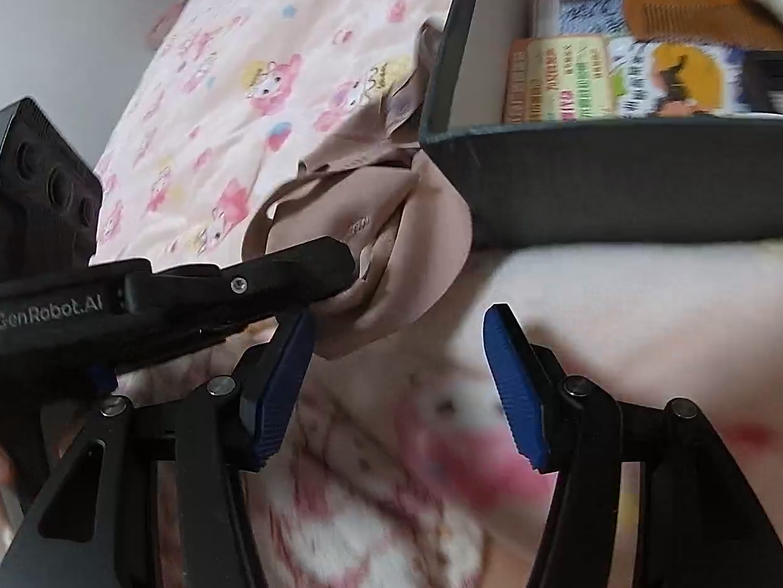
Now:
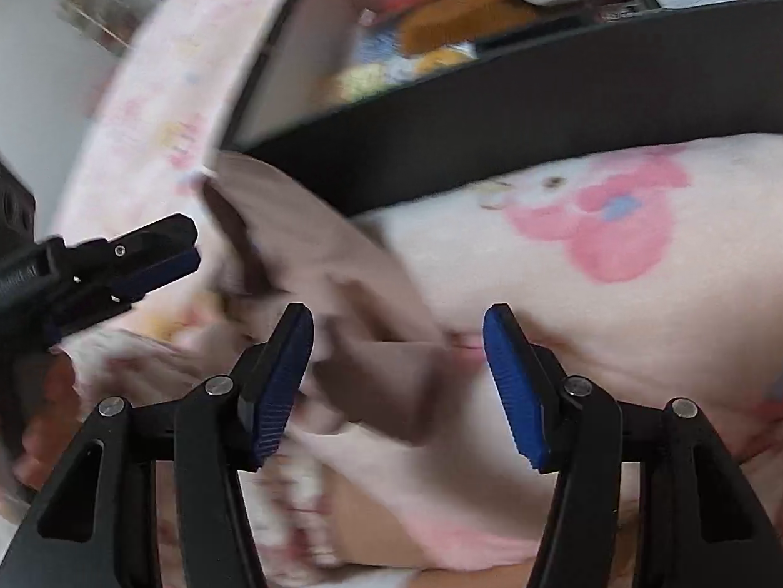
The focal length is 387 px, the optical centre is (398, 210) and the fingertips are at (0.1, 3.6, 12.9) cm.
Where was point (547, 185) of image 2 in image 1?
out of view
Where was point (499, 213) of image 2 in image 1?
out of view
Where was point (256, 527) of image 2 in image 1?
out of view
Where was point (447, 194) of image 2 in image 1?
[733, 251]
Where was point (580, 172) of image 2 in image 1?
out of view
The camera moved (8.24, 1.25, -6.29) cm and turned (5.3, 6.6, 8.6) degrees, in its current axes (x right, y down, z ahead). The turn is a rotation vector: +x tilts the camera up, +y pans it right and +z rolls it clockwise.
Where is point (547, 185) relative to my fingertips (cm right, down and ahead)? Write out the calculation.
In image 1: out of view, so can't triangulate
Depth ≈ 13.0 cm
Right of the camera ≈ 5.3 cm
Down from the camera ≈ -0.9 cm
Offset = (right, down, depth) - fingertips = (5.3, -0.9, 13.0) - (0.1, 3.6, 12.9) = (5.2, -4.5, 0.1) cm
Is that point where the fingertips would close? no
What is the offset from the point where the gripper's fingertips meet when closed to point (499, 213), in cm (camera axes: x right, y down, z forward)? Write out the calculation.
In image 1: out of view, so can't triangulate
Depth ≈ 13.7 cm
Right of the camera = (x - centre x) * depth / focal length = (499 - 398) * 13.7 / 387 = 3.6 cm
Down from the camera = (y - centre y) * depth / focal length = (213 - 210) * 13.7 / 387 = 0.1 cm
Offset = (right, down, depth) - fingertips = (3.6, 0.1, 13.7) - (0.1, 3.6, 12.9) = (3.5, -3.5, 0.8) cm
Is that point where the fingertips would close? no
